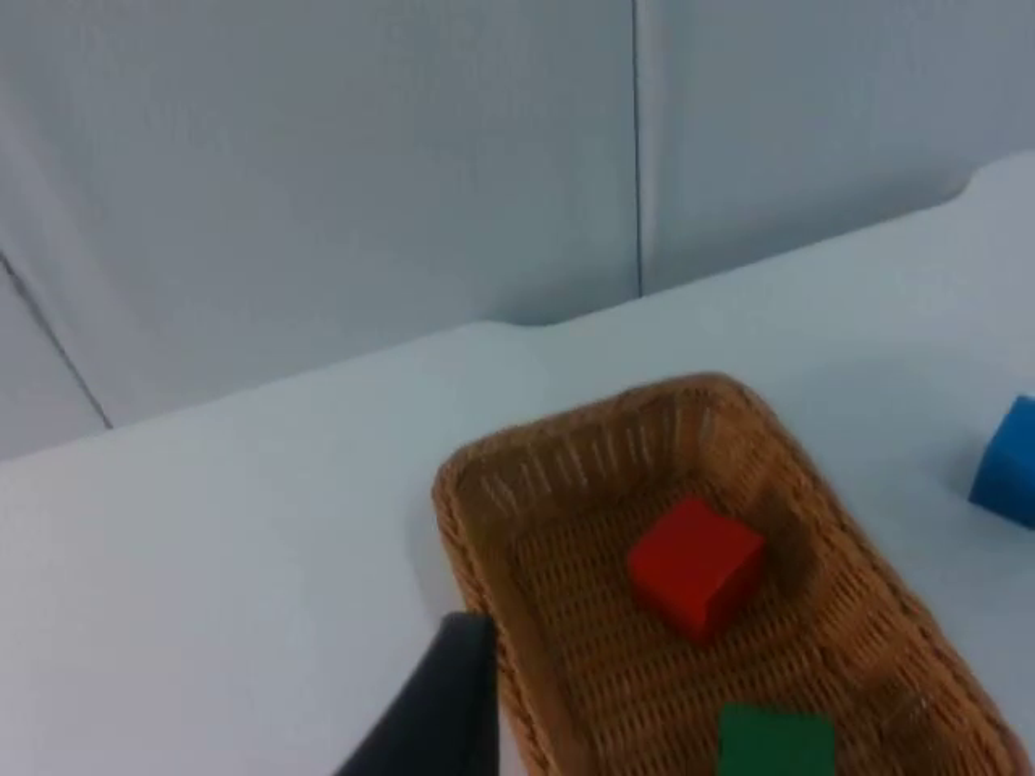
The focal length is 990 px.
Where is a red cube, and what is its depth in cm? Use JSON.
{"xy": [696, 566], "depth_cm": 49.5}
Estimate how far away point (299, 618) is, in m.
0.568
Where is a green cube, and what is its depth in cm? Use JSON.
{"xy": [764, 742], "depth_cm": 42.8}
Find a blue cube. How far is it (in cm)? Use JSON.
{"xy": [1005, 484], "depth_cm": 55.2}
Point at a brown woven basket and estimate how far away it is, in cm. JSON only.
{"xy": [544, 505], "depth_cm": 58.2}
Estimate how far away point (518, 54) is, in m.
0.592
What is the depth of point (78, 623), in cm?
58.1
